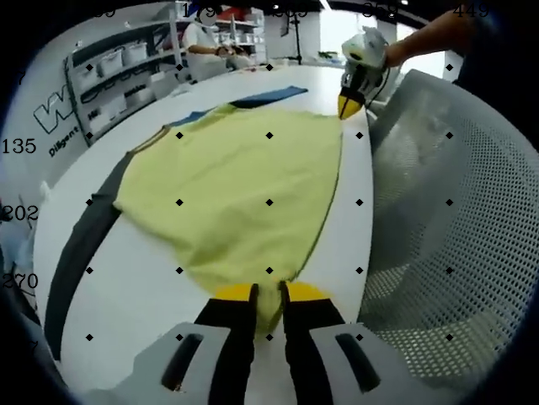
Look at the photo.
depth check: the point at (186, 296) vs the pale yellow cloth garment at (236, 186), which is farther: Of the point at (186, 296) and the pale yellow cloth garment at (236, 186), the camera is farther from the pale yellow cloth garment at (236, 186).
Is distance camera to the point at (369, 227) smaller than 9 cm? No
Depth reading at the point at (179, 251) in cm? The distance from the camera to the point at (179, 251) comes out to 14.0 cm.
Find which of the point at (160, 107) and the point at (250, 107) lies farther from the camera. Of the point at (160, 107) and the point at (250, 107), the camera is farther from the point at (160, 107).
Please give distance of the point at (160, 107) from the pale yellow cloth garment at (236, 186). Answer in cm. The actual distance between the point at (160, 107) and the pale yellow cloth garment at (236, 186) is close to 79.2 cm.
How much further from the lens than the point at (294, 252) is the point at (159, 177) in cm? The camera's distance to the point at (159, 177) is greater than its distance to the point at (294, 252) by 8.1 cm.
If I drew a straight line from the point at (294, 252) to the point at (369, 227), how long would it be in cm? distance from the point at (294, 252) to the point at (369, 227) is roughly 7.6 cm
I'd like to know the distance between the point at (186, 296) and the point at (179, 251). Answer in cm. The distance from the point at (186, 296) to the point at (179, 251) is 4.1 cm.
